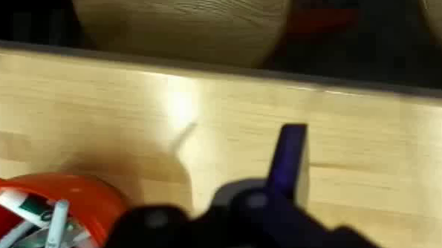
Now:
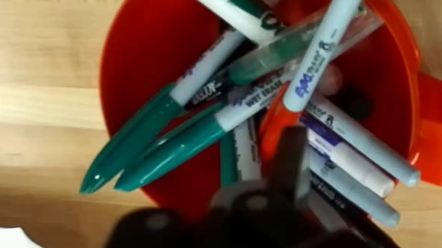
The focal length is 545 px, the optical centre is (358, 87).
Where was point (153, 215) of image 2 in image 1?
on the gripper
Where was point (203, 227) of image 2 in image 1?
on the gripper
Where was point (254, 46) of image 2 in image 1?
[36, 237]
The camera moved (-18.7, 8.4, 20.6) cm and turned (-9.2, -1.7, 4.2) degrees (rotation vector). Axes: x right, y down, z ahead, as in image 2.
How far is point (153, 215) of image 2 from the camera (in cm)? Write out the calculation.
Same point in image 1: it moves with the camera, so can't triangulate
Estimated depth ≈ 10.4 cm
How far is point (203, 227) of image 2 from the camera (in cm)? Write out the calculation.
Same point in image 1: it moves with the camera, so can't triangulate
Estimated depth ≈ 11.2 cm
